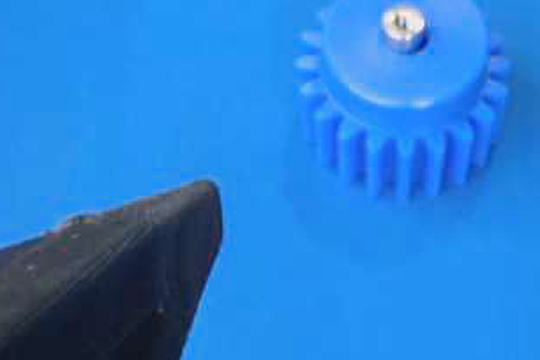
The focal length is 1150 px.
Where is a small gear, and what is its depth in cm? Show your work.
Location: (405, 67)
Edge pixels: (300, 85), (507, 85)
Span in pixels = 507 - 300 = 207 px
Physical span: about 6.3 cm
Depth = focal length * physical span / span in pixels = 1150 * 6.3 / 207 = 35.0 cm
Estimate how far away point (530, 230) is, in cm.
36.1
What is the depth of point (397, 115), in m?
0.332
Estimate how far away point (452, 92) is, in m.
0.332
